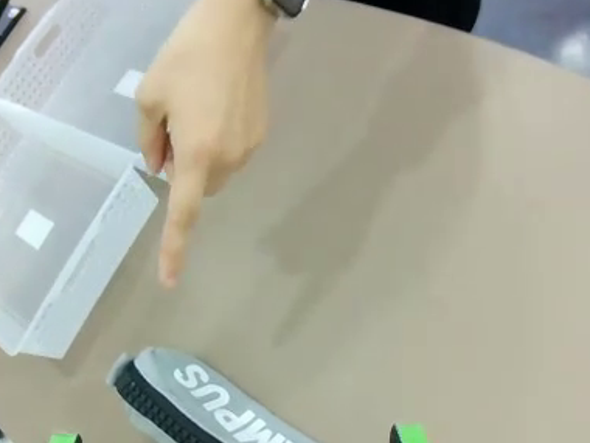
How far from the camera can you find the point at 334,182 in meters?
0.517

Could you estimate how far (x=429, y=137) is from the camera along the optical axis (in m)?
0.508

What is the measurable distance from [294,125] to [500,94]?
204mm

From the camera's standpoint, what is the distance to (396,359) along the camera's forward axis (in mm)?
434

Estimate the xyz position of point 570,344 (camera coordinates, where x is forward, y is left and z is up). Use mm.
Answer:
(399, -218, -89)

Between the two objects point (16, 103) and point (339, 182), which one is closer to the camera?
point (339, 182)

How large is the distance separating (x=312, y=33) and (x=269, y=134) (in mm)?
135

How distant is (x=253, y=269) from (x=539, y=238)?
0.250 m

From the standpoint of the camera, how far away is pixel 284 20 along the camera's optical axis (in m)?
0.621

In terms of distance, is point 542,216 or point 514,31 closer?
point 542,216

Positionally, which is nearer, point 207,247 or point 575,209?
point 575,209

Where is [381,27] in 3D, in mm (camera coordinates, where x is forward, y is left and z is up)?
(579, -95, 208)

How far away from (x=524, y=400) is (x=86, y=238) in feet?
1.290

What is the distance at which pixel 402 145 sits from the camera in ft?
1.681

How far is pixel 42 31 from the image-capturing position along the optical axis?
0.650m

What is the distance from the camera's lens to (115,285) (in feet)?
1.769

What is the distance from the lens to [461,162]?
0.489 m

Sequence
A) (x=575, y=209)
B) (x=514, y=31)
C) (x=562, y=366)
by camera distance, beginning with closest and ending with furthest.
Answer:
(x=562, y=366) → (x=575, y=209) → (x=514, y=31)

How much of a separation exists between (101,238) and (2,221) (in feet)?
0.695

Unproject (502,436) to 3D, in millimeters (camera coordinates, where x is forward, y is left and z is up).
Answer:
(386, -160, -156)

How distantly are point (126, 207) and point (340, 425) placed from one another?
0.916 feet

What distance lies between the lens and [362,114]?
21.21 inches

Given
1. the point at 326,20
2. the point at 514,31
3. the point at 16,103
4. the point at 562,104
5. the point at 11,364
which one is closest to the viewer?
the point at 562,104
